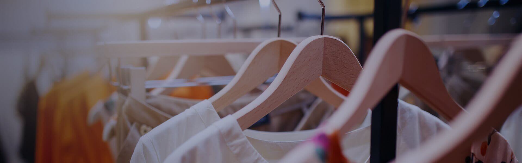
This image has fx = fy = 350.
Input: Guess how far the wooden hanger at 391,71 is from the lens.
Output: Somewhere near 56.7 cm.
